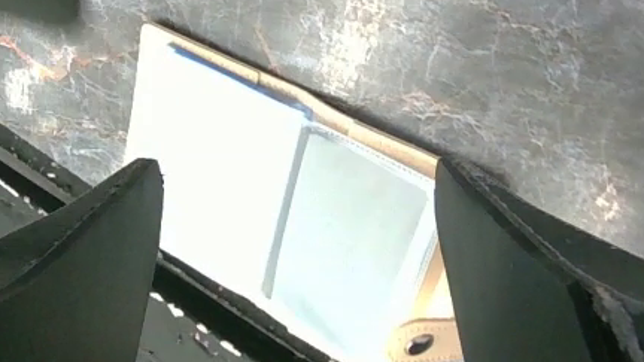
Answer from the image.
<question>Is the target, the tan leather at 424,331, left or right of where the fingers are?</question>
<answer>Right</answer>
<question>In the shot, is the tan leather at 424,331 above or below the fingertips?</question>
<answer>Below</answer>
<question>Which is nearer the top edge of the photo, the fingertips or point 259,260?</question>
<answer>The fingertips</answer>
